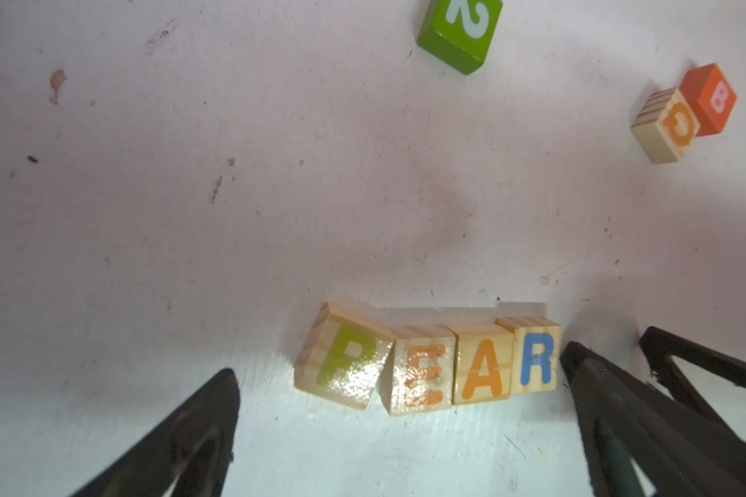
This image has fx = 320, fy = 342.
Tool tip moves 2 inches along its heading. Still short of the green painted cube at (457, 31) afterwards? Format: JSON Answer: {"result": true}
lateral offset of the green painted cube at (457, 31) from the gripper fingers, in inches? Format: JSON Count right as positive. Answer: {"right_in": 1.1}
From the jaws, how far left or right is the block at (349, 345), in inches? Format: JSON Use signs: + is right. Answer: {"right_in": -0.7}
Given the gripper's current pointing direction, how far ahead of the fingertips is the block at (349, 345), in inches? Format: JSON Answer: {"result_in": 1.1}
